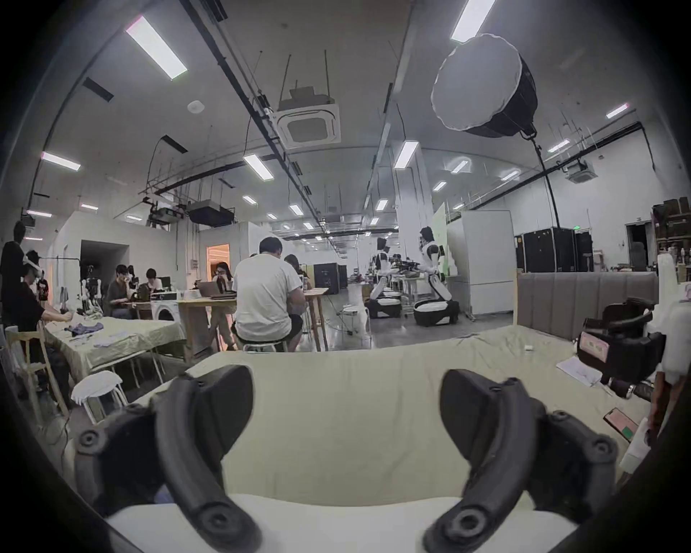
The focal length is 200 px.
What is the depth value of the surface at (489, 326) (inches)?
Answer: 96.0 inches.
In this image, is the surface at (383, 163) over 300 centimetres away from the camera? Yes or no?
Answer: Yes.
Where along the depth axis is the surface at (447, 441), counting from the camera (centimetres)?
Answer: 36.2 centimetres.
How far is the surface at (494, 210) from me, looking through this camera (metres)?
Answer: 2.762 metres.
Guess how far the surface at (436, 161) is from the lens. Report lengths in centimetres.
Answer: 623.4 centimetres.
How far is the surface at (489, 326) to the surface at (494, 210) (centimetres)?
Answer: 190.4 centimetres.
